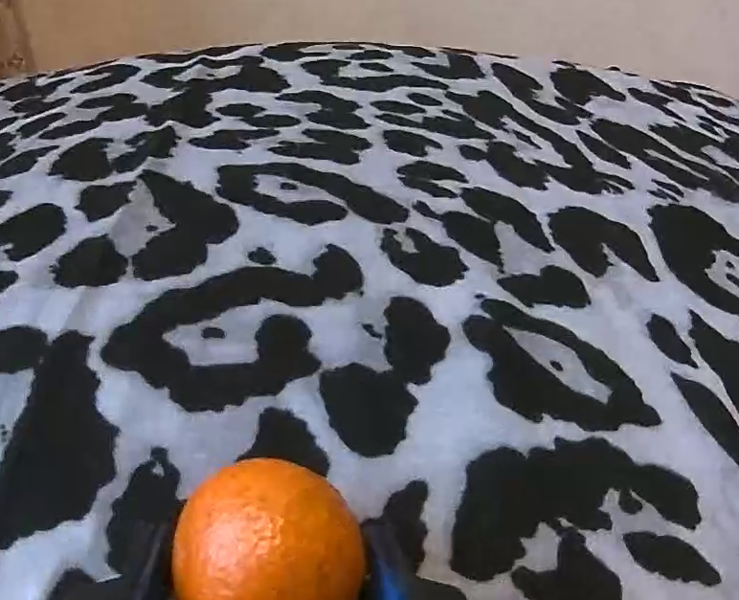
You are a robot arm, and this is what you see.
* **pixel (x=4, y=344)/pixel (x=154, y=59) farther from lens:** Pixel (x=154, y=59)
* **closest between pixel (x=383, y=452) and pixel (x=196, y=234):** Pixel (x=383, y=452)
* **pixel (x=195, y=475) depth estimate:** 5.2 inches
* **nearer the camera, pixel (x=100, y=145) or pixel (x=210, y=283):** Pixel (x=210, y=283)
